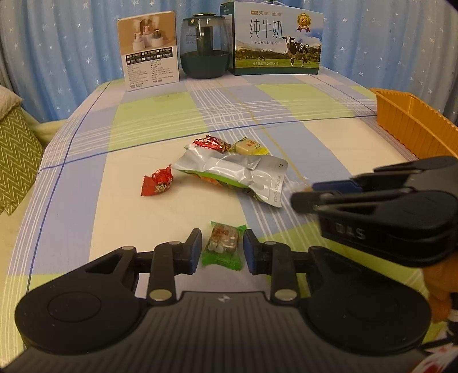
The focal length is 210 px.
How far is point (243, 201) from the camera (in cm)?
20.0
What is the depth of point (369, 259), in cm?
14.7
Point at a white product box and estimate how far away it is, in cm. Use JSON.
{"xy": [149, 52], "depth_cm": 40.0}
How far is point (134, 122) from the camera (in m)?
0.318
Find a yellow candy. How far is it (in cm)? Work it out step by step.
Pixel: (248, 146)
Opposite edges: (234, 143), (269, 154)
Apparent size = sqrt((269 - 234)**2 + (154 - 143)**2) = 37 px
True size ~ 4.3 cm
Distance = focal length * true size / apparent size = 210 * 4.3 / 37 = 24.4 cm
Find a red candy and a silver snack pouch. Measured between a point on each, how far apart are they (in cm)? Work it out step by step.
Red candy: pixel (157, 182), depth ~ 19.7 cm
Silver snack pouch: pixel (238, 175), depth ~ 20.0 cm
Gap across the image ~ 7.6 cm
Depth gap = 20.0 - 19.7 = 0.3 cm
Distance = sqrt(gap across the image**2 + depth gap**2) = sqrt(7.6**2 + 0.3**2) = 7.6 cm
